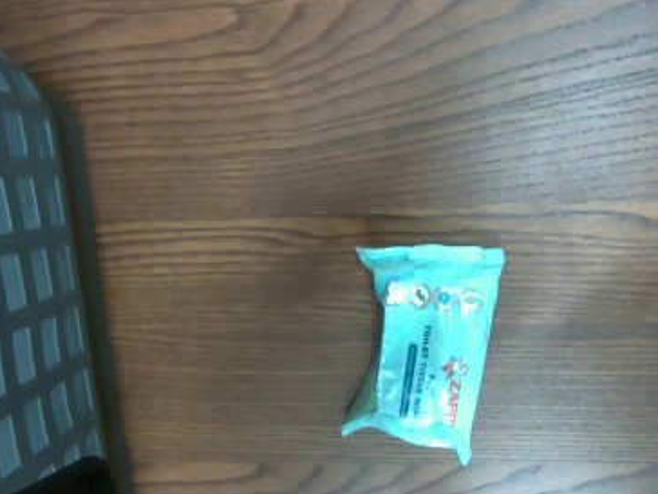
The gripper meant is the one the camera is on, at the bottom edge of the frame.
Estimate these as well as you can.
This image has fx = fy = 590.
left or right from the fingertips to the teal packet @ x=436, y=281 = Right.
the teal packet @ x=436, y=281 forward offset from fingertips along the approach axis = 24cm.
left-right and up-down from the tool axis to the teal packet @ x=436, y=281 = Right 1cm / down 8cm.
